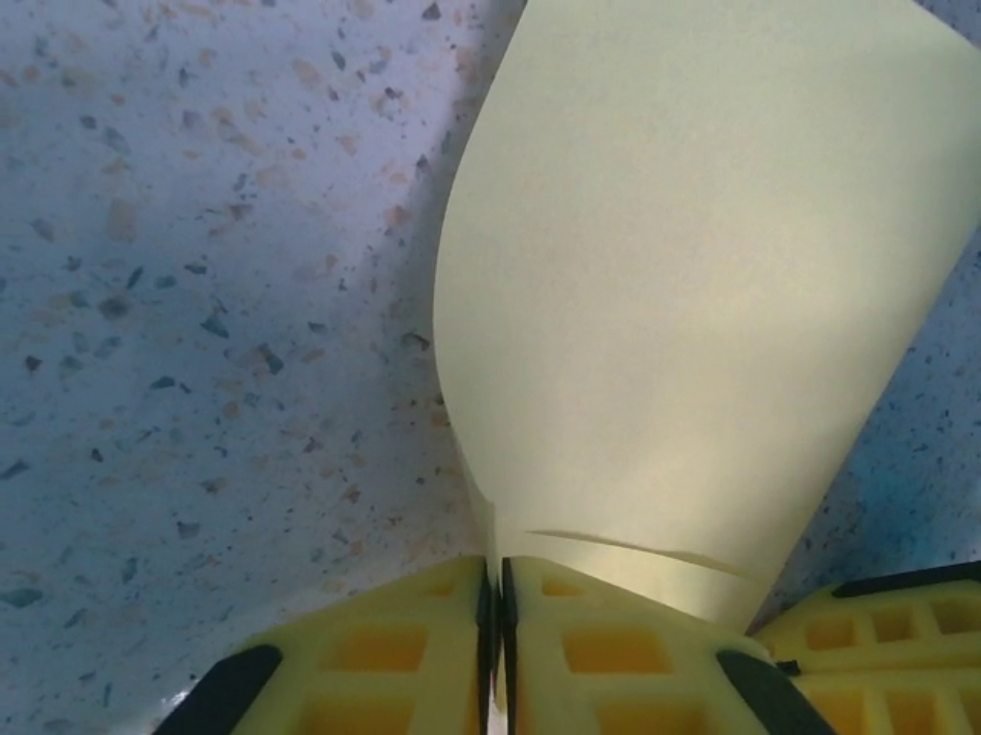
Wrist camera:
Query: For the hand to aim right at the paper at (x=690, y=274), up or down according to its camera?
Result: Up, as the camera sees it.
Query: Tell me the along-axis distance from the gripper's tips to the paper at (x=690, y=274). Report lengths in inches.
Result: Roughly 1.6 inches.
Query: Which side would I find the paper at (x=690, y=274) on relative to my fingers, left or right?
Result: From what I can see, right.
